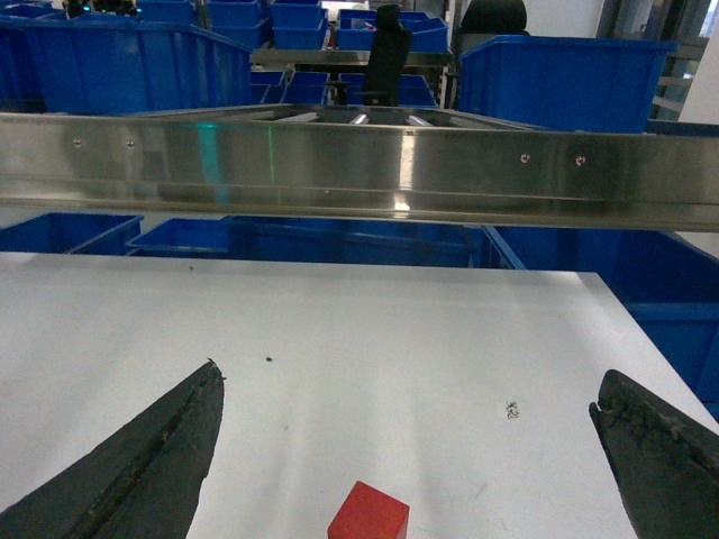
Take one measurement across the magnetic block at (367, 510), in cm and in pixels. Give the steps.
Physical span ~ 3.9 cm
Edge pixels: (339, 510), (408, 510)
Span in pixels = 408 - 339 = 69 px
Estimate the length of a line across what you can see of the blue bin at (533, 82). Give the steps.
Physical span ~ 43.1 cm
Edge pixels: (461, 80), (656, 87)
Span in pixels = sqrt((656 - 461)**2 + (87 - 80)**2) = 195 px
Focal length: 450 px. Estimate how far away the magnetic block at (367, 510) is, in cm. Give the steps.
Distance = focal length * physical span / span in pixels = 450 * 3.9 / 69 = 25.4 cm
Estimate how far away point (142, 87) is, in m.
0.919
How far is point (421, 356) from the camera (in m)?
0.424
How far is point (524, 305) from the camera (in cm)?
50.6
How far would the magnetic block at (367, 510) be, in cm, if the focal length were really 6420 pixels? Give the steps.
Distance = focal length * physical span / span in pixels = 6420 * 3.9 / 69 = 362.9 cm
